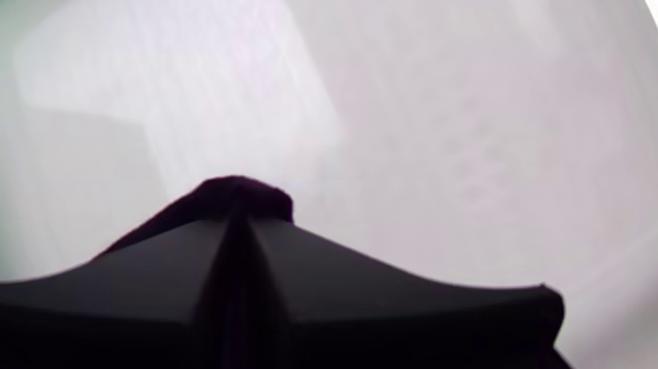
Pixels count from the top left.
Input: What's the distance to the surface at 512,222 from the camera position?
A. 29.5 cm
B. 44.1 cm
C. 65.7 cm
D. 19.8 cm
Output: C.
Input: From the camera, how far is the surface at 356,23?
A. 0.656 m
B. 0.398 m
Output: A.
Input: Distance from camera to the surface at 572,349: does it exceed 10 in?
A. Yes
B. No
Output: A.
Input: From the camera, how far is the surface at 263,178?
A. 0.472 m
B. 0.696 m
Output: B.
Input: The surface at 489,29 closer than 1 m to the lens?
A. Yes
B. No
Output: A.
